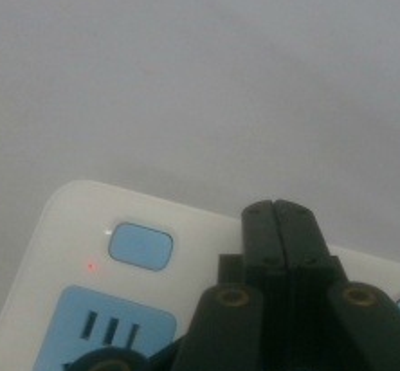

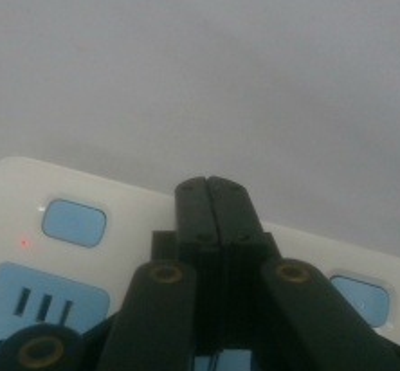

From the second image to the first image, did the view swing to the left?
yes

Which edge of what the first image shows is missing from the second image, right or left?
left

